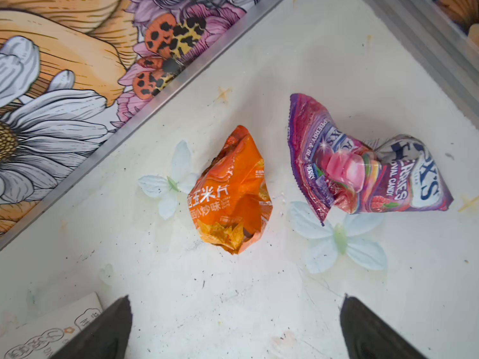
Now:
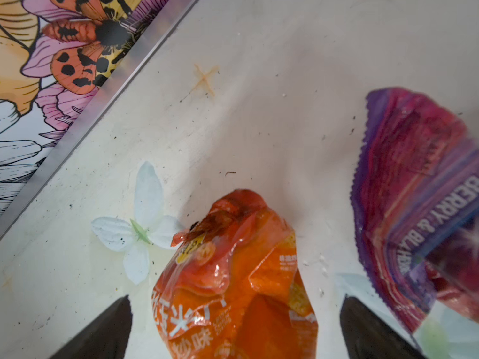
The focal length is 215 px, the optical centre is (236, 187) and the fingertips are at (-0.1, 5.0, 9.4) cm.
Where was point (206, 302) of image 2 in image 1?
[220, 185]
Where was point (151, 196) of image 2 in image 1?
[183, 161]
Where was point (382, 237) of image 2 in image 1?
[301, 161]
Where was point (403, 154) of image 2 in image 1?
[303, 119]
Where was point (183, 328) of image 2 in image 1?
[207, 199]
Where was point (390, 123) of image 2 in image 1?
[300, 107]
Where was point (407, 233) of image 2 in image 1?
[306, 151]
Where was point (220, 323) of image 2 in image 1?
[224, 202]
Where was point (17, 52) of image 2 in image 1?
[120, 70]
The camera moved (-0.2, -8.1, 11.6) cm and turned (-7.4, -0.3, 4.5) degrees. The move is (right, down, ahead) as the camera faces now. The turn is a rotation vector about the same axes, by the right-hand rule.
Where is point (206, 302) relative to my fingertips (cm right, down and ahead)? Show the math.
In image 1: (220, 185)
Lens distortion: small
With the camera's turn undone = (220, 185) rotated by (7.4, 0.3, -4.5) degrees = (220, 158)
Parallax in y = 158 - 302 = -144 px
Pixels from centre = 158 - 187 = -29 px
Depth = (focal length * move down - pixels from centre * move ahead) / parallax = (215 * (-8.1) - (-29) * 11.6) / (-144) = (-1741.5 - (-336.4)) / (-144) = -1405.1 / (-144) = 9.8 cm
Right of the camera ≈ -1.3 cm
Down from the camera ≈ 4.9 cm
From the fingertips = (right, down, depth) - fingertips = (-1.3, 4.9, 9.8) - (-0.1, 5.0, 9.4) = (-1.2, -0.1, 0.4) cm
Is that point where the fingertips would close? yes
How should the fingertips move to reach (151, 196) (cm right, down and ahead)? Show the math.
In image 1: (183, 161)
Lens distortion: small
With the camera's turn undone = (183, 161) rotated by (7.4, 0.3, -4.5) degrees = (180, 137)
Parallax in y = 137 - 196 = -59 px
Pixels from centre = 137 - 187 = -50 px
Depth = (focal length * move down - pixels from centre * move ahead) / parallax = (215 * (-8.1) - (-50) * 11.6) / (-59) = (-1741.5 - (-580)) / (-59) = -1161.5 / (-59) = 19.7 cm
Right of the camera = (x - centre x) * depth / focal length = (151 - 236) * 19.7 / 215 = -7.8 cm
Down from the camera = (y - centre y) * depth / focal length = (196 - 187) * 19.7 / 215 = 0.8 cm
From the fingertips = (right, down, depth) - fingertips = (-7.8, 0.8, 19.7) - (-0.1, 5.0, 9.4) = (-7.7, -4.2, 10.3) cm
Is that point where the fingertips would close? no
